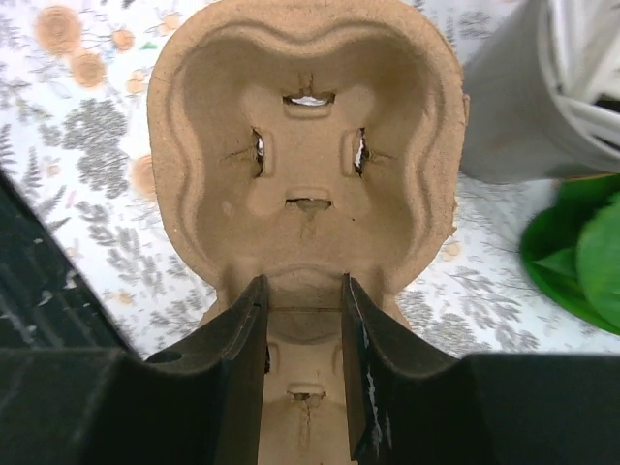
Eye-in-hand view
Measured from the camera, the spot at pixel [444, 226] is 13.3 centimetres away.
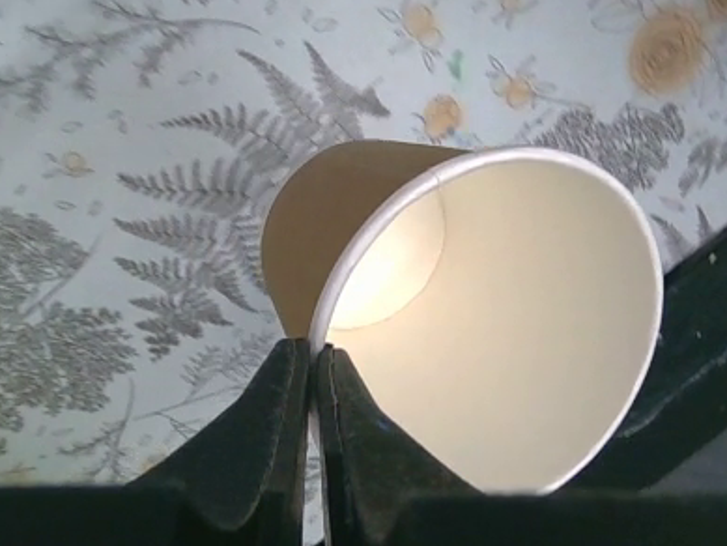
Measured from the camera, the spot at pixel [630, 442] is 45.2 centimetres away.
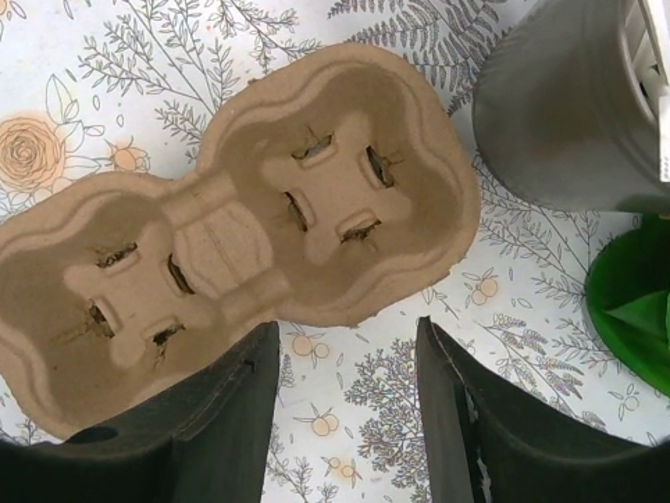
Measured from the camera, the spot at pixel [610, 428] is 30.1 centimetres away.
